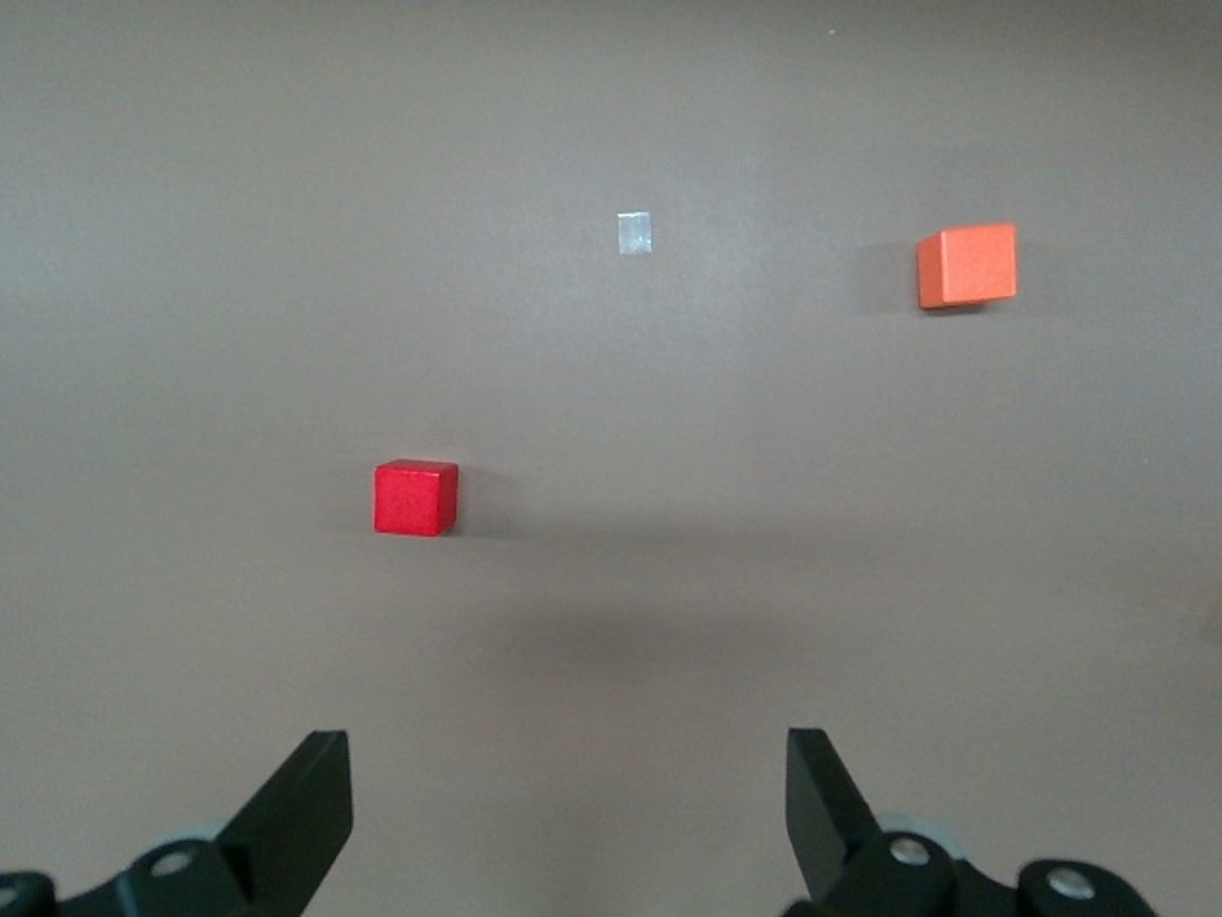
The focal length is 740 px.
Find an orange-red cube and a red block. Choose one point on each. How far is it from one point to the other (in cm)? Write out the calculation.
Orange-red cube: pixel (967, 268), depth ≈ 50.1 cm
Red block: pixel (413, 497), depth ≈ 53.3 cm
Gap across the image ≈ 41.6 cm
Depth gap = 53.3 - 50.1 = 3.2 cm
Straight-line distance = sqrt(gap across the image^2 + depth gap^2) = sqrt(41.6^2 + 3.2^2) = 41.7 cm
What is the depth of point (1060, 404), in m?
0.548
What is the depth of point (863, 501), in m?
0.565
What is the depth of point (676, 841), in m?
0.608
